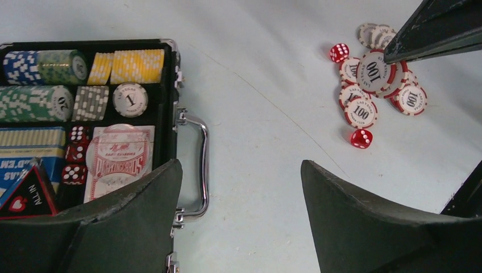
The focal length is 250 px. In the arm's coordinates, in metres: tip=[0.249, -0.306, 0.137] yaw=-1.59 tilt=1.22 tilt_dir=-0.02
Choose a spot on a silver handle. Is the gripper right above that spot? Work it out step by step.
Silver handle: pixel (185, 119)
Where the gripper would land: (237, 191)
Offset right in the image ~ -0.056 m
Offset up in the image ~ 0.070 m
Image right, in the arm's axes = (cos(yaw), sin(yaw)) = (cos(-1.59), sin(-1.59)) = (-0.019, -1.000)
Image up, in the arm's axes = (-sin(yaw), cos(yaw)) = (1.000, -0.019)
Move = offset right * image right + offset up * image up = -0.056 * (-0.019, -1.000) + 0.070 * (1.000, -0.019) = (0.071, 0.055) m
New position = tip + move = (0.249, -0.306) + (0.071, 0.055) = (0.320, -0.251) m
Distance to move = sqrt(0.071**2 + 0.055**2) = 0.090 m
Lined up (within 0.02 m)? 0.090 >= 0.02, so no
